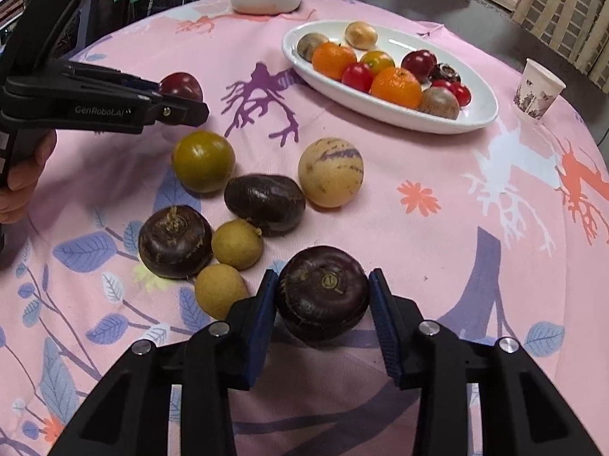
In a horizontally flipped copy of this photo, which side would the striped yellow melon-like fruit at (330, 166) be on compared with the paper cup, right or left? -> right
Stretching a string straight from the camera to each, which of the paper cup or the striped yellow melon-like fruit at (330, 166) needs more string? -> the paper cup
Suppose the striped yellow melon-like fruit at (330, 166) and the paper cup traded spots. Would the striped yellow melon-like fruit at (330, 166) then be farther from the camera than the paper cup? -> yes
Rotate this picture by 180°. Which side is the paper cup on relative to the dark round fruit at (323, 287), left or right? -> left
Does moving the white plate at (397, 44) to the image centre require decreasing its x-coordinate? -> yes
